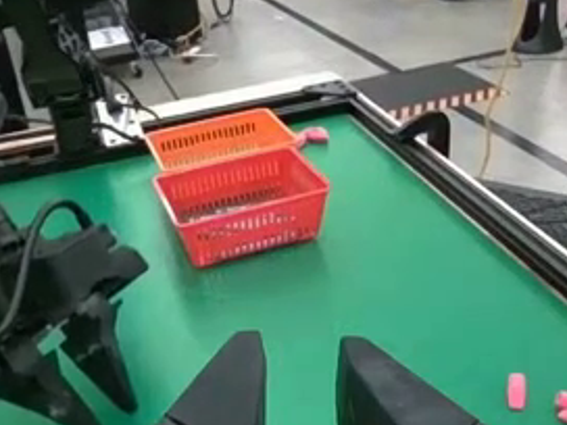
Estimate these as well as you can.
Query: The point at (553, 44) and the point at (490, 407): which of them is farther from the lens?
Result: The point at (553, 44)
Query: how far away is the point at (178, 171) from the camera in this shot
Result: Approximately 0.7 m
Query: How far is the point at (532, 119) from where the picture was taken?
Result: Approximately 2.8 m
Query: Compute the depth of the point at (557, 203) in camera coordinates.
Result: Approximately 1.3 m
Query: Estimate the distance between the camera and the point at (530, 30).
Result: Approximately 3.5 m
